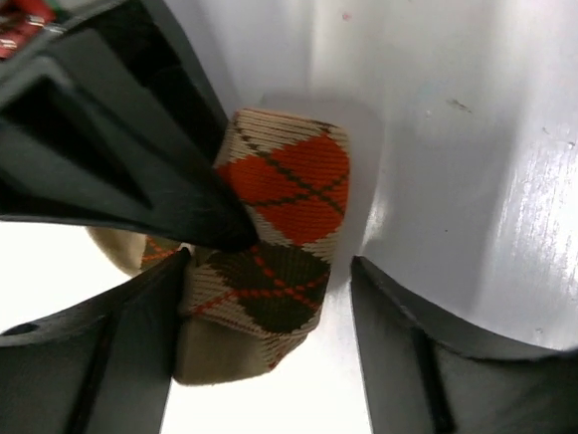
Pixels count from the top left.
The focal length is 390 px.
depth at pixel (325, 106)	14.7 centimetres
camera range to pixel (312, 367)	18.1 centimetres
pixel (559, 333) z distance from camera	13.0 centimetres
